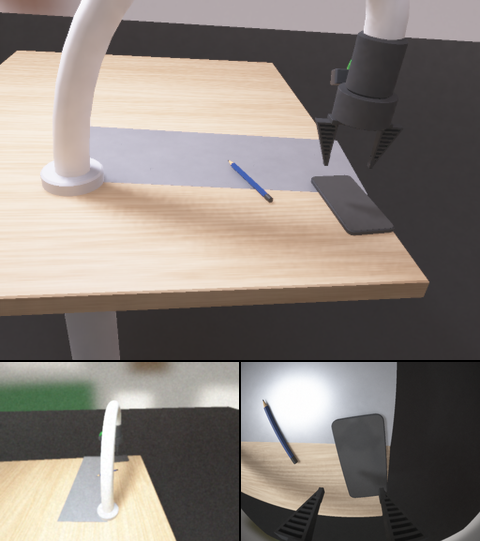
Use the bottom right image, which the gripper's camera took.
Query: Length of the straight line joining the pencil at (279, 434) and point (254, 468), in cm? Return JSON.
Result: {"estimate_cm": 17.3}
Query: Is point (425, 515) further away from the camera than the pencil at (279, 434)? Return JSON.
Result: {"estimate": true}
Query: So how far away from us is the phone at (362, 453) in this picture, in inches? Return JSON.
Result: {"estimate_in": 6.5}
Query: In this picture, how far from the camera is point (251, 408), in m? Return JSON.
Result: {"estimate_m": 0.136}
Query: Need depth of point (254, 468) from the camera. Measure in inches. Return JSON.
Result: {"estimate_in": 7.9}
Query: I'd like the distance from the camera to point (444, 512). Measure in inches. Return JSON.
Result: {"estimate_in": 53.7}
